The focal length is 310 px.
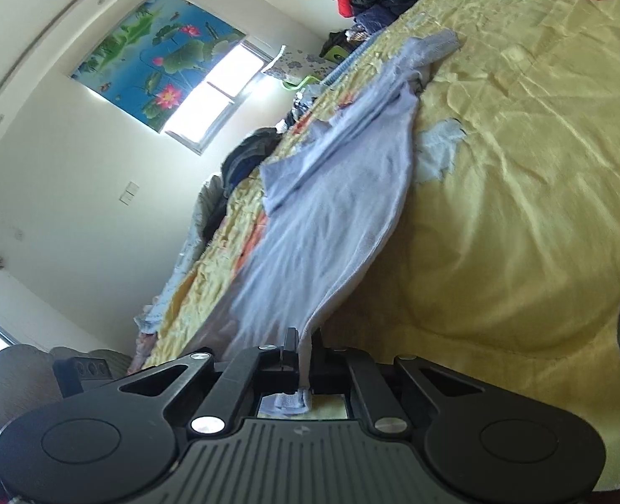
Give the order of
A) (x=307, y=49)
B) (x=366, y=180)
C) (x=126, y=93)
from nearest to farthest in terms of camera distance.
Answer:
1. (x=366, y=180)
2. (x=126, y=93)
3. (x=307, y=49)

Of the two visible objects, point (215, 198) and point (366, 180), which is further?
point (215, 198)

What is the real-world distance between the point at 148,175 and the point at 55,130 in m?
1.011

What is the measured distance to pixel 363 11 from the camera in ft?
4.363

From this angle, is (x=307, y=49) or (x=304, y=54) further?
(x=307, y=49)

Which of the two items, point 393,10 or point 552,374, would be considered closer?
point 552,374

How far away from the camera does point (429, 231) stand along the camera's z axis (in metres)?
0.163

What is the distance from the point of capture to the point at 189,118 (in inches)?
89.42

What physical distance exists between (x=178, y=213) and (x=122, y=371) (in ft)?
4.210

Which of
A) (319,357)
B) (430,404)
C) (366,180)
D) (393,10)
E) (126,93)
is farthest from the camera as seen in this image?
(126,93)

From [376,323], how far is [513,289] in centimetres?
7.4

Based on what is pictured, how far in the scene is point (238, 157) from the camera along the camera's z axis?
3.435 feet

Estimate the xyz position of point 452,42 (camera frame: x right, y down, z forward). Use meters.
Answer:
(0.158, -0.230, 0.258)

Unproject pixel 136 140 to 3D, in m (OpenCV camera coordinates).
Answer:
(-1.376, -0.901, 2.104)

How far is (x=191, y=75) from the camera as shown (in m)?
2.199

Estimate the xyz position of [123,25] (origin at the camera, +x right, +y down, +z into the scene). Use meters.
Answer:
(-1.663, -2.082, 1.883)

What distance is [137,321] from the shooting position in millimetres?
1356

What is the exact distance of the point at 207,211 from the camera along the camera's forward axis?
4.708 ft

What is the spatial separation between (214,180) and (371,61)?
1.117 m

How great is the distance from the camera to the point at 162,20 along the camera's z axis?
2.014 meters

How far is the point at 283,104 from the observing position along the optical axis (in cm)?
250.4

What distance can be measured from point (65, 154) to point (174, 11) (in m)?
1.612

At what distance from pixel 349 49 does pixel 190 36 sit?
4.593 feet
